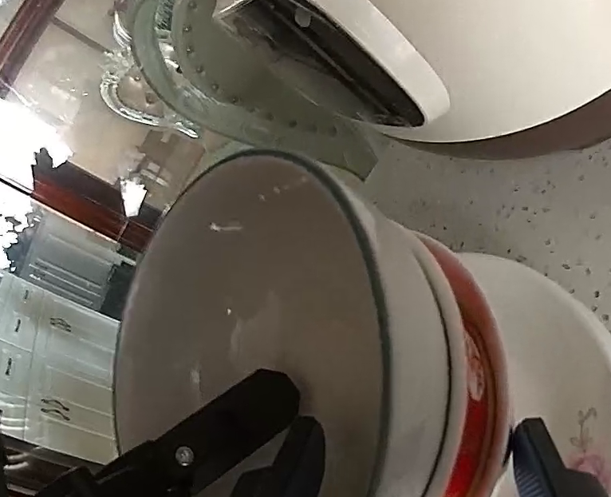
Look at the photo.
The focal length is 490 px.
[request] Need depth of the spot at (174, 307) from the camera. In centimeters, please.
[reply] It's roughly 14.4 cm from the lens.
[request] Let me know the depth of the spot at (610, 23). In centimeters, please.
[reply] I'd say 10.7 cm.
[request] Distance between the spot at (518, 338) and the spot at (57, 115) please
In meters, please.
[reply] 2.748 m or so.
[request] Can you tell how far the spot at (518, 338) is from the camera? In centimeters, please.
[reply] 15.2 cm or so.
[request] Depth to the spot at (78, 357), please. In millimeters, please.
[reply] 2556 mm from the camera.
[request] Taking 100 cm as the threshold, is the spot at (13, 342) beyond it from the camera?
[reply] Yes.
